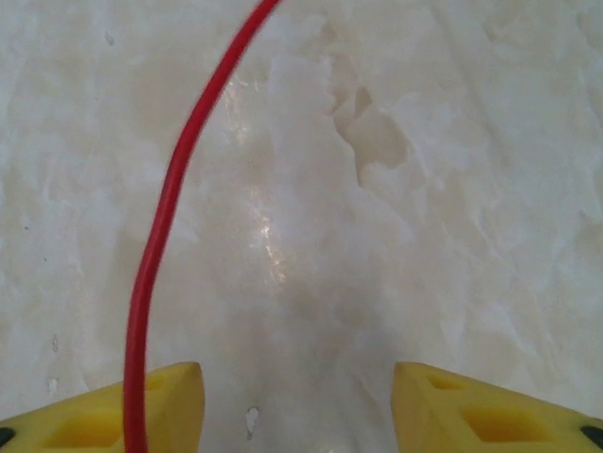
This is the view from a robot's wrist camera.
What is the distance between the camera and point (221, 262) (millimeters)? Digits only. 179
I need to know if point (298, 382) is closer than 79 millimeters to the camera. Nope
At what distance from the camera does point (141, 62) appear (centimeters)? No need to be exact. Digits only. 19
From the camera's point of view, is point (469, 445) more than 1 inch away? Yep
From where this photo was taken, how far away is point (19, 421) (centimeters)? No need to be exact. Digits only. 7
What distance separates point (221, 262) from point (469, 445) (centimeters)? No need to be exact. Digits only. 13
